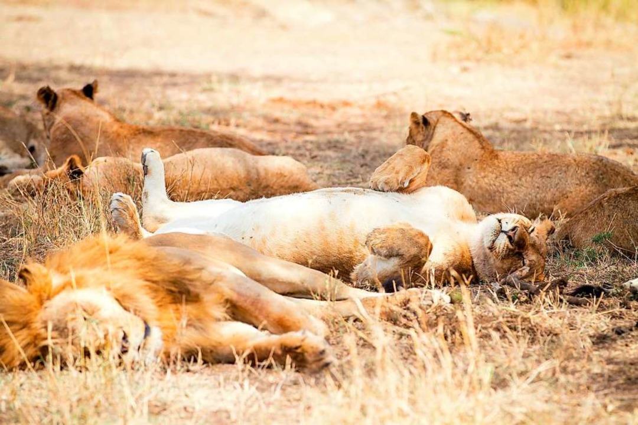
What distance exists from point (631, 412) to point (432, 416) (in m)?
0.79

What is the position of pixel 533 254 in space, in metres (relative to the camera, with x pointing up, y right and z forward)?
(-0.22, 1.10, 8.87)

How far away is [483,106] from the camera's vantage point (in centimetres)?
1969

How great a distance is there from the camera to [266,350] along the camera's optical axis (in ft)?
22.7

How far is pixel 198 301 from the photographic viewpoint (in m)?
7.18

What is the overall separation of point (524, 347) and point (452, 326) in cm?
46

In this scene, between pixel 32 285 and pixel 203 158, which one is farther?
pixel 203 158

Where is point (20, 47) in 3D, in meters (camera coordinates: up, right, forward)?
(2.65, -4.79, 27.77)

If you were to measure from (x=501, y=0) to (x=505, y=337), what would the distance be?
28.6m

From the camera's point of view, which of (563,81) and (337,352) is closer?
(337,352)

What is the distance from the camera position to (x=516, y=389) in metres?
6.11

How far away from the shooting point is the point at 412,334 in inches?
264

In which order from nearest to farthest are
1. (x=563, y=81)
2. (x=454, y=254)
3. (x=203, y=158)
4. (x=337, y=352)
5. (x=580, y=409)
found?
1. (x=580, y=409)
2. (x=337, y=352)
3. (x=454, y=254)
4. (x=203, y=158)
5. (x=563, y=81)

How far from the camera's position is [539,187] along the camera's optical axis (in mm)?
12812

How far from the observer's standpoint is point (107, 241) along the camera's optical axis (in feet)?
24.7

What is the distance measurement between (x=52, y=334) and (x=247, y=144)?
6954mm

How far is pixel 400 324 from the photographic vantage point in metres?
7.75

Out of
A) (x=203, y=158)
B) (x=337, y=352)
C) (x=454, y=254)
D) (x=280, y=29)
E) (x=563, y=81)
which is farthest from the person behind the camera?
(x=280, y=29)

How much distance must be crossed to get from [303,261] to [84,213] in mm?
1428

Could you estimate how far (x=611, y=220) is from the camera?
10.4 metres

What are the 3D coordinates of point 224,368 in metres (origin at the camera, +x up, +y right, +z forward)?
(-0.64, -0.39, 7.06)

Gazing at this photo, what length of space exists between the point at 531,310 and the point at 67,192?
4339 mm

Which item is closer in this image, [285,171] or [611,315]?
[611,315]
